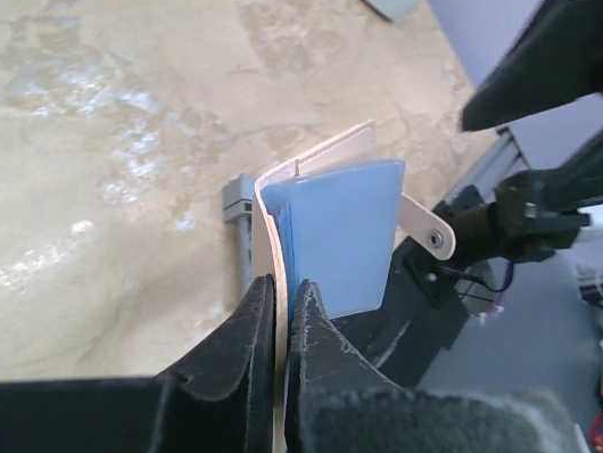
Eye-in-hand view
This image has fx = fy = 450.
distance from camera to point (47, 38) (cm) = 31
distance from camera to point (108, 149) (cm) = 32
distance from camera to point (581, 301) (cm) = 72
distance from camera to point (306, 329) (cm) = 10
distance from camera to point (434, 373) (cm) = 46
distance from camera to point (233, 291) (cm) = 35
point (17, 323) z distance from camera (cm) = 26
